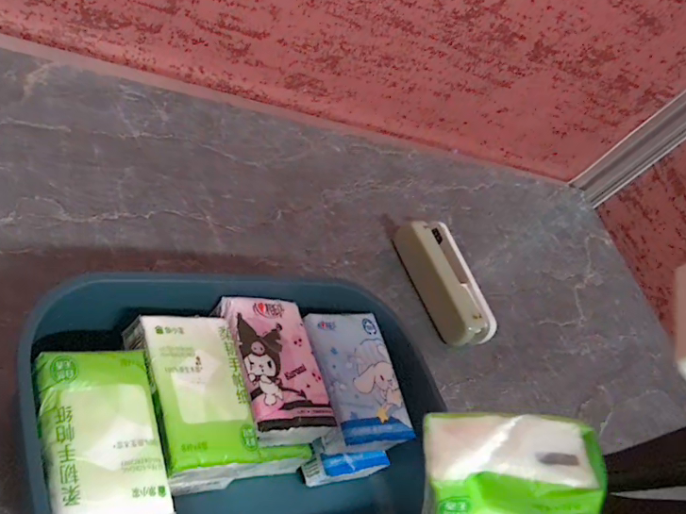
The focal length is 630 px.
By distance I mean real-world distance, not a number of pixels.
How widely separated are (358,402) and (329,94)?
0.36m

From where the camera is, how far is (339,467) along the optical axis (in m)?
0.36

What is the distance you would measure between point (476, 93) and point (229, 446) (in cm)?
52.2

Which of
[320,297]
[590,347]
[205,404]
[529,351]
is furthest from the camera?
[590,347]

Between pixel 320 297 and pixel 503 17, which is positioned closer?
pixel 320 297

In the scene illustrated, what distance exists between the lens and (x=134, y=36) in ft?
1.65

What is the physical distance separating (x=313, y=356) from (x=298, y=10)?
30.7cm

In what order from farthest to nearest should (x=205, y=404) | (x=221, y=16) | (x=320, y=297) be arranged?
(x=221, y=16), (x=320, y=297), (x=205, y=404)

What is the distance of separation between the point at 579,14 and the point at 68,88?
487 millimetres

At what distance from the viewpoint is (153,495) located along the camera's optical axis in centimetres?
25.3

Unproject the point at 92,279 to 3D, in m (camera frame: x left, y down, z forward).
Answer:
(0.118, 0.010, 0.283)

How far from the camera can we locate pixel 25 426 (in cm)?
22.8

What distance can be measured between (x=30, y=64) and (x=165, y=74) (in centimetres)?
13.7

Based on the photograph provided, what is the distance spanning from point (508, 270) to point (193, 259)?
35.2 centimetres

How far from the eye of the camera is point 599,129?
0.85m

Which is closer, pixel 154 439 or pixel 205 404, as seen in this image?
pixel 154 439

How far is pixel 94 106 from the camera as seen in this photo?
0.44 metres

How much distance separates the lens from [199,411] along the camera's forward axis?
0.29 metres

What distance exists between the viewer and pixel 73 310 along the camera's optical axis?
280mm

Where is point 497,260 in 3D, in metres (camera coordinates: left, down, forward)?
(-0.140, 0.005, 0.665)

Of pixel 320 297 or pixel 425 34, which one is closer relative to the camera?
pixel 320 297

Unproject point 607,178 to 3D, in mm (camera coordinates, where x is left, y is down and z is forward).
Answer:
(-319, -90, 908)

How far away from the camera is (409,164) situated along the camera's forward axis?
0.67m
